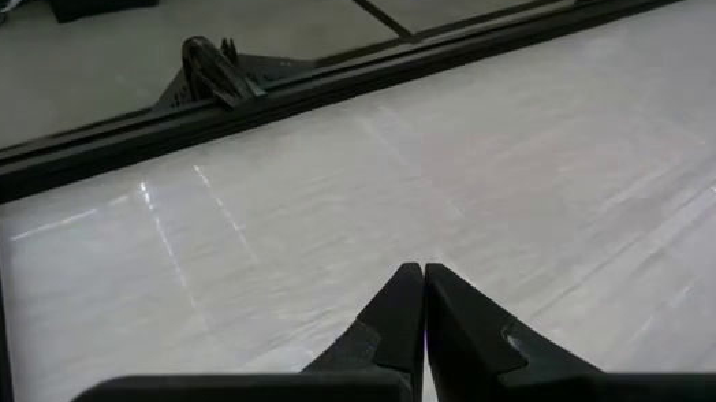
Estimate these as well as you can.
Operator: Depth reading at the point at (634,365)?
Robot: 7.7 in.
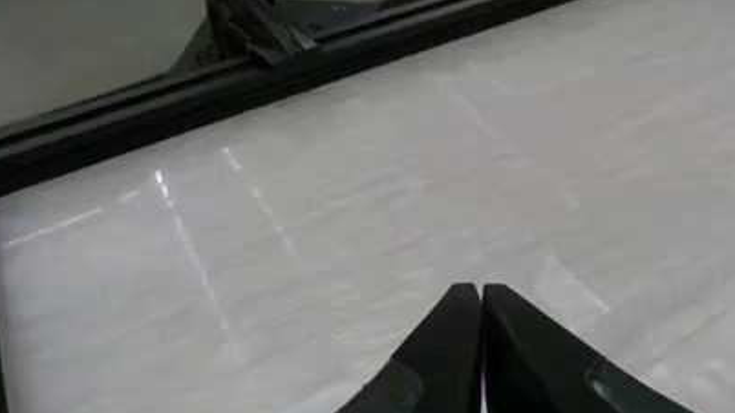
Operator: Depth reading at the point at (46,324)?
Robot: 9.0 in.
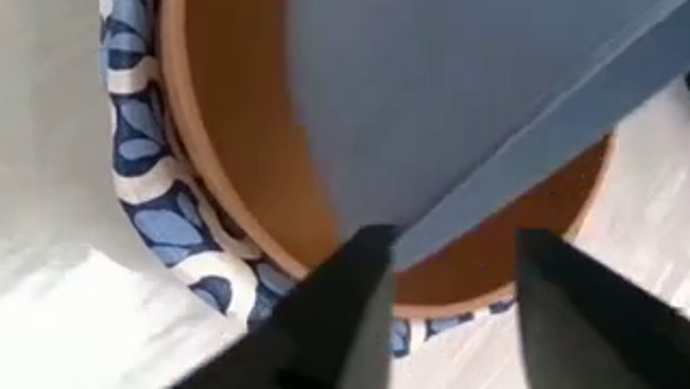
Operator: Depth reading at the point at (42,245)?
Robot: 8.9 in.
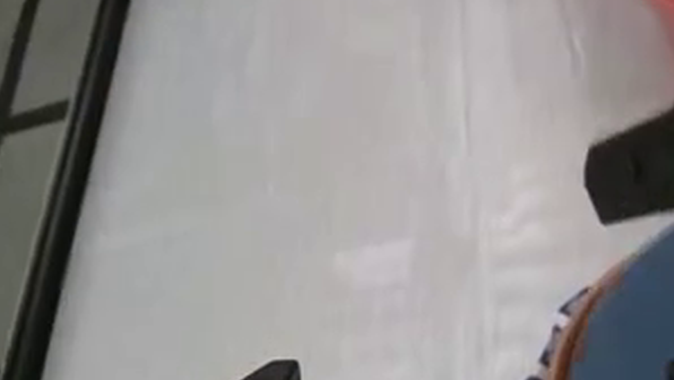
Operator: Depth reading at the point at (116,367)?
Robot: 20.1 in.
